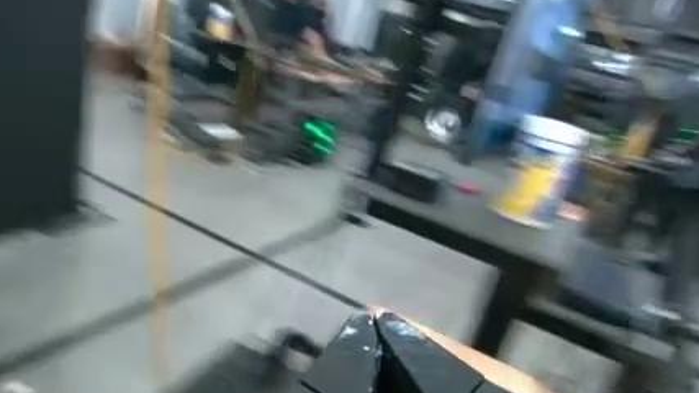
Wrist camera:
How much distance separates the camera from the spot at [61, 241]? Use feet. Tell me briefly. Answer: The spot at [61, 241] sits about 8.1 ft away.
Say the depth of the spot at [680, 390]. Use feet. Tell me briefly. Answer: I'd estimate 2.0 ft.
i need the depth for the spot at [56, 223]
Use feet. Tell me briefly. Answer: 8.3 ft or so.
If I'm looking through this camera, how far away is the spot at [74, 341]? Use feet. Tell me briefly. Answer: About 5.9 ft.
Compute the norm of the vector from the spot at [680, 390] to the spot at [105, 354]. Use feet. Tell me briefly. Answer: It's about 5.7 ft.
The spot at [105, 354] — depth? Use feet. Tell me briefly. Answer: I'd say 5.8 ft.
